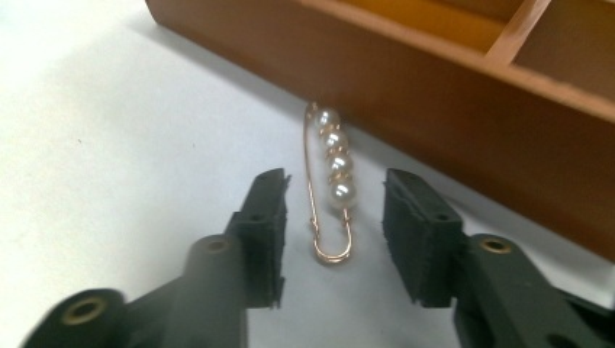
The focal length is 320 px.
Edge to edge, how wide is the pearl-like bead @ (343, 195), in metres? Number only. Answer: 0.011
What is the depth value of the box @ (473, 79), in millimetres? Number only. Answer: 93
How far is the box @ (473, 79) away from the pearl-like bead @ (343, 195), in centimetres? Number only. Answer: 5.9
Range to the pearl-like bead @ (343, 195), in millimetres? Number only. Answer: 123
